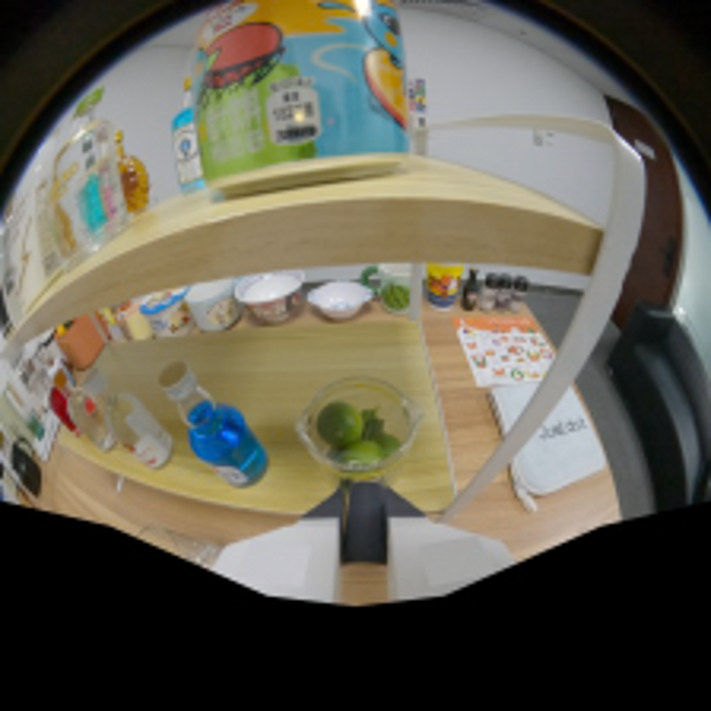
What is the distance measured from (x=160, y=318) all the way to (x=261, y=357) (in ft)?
1.379

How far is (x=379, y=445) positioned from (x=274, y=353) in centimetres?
16.0

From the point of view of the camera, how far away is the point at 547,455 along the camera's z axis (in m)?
0.294

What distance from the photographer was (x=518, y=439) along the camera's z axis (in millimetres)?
78

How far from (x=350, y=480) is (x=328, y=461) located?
18mm

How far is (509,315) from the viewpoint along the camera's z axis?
54.9cm

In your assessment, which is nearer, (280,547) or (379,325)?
(280,547)

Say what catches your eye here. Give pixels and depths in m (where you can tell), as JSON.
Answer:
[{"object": "glass bowl", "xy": [360, 426]}, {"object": "blue bottle", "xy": [223, 436], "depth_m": 0.137}]

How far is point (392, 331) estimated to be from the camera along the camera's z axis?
281mm

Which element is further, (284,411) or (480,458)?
(480,458)

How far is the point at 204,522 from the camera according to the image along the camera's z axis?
278 millimetres

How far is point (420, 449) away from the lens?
0.185 meters

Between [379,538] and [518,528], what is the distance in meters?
0.279

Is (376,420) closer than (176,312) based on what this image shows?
Yes

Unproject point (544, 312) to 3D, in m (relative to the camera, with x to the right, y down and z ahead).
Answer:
(1.456, -0.347, 1.762)

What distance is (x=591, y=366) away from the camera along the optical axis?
1.326 meters

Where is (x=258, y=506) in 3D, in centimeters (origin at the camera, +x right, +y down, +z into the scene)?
(-6.5, 10.0, 15.9)

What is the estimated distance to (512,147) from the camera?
3.980ft
